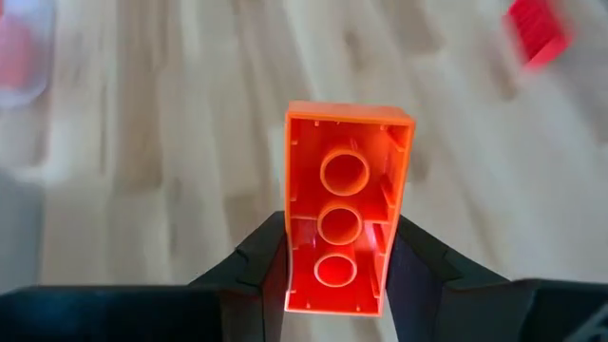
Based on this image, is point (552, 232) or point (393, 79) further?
point (393, 79)

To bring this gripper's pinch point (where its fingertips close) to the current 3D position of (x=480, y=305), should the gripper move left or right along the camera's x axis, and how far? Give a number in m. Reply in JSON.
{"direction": "right", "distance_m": 0.019}

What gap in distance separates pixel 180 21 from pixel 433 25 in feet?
0.79

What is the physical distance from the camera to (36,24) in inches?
11.38

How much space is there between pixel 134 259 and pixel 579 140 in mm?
355

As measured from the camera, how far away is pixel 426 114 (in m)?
0.25

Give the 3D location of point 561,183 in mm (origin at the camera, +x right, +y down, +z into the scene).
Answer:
(195, 8, 232)

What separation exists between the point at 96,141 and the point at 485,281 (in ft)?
0.94

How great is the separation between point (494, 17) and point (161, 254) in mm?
357

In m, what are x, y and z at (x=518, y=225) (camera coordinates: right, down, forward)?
(0.154, 0.038, 0.222)

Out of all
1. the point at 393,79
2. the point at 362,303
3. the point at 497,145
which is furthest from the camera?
the point at 393,79

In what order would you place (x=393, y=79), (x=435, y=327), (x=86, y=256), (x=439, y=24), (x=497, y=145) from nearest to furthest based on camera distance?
(x=435, y=327) < (x=86, y=256) < (x=497, y=145) < (x=393, y=79) < (x=439, y=24)

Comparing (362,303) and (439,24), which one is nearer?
(362,303)

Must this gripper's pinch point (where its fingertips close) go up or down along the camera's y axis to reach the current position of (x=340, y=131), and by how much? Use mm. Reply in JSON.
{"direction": "up", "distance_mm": 31}

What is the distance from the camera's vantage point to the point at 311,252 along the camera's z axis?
0.317 ft

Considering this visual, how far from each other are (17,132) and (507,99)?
1.354 feet

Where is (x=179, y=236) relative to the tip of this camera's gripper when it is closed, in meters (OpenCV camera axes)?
(-0.103, 0.026, 0.113)

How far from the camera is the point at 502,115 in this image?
0.25 metres

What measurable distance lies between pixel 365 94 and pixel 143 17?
0.746ft

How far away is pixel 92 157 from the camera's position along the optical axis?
24.5 cm

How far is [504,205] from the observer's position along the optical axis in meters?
0.23

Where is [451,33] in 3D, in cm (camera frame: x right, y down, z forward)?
(13.5, -13.1, 28.4)

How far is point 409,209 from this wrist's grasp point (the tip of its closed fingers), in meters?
0.14

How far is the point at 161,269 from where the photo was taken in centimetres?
21.5

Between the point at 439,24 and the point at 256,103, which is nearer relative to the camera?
the point at 256,103

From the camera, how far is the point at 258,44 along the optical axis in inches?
11.13

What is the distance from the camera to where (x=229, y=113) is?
25.7 cm
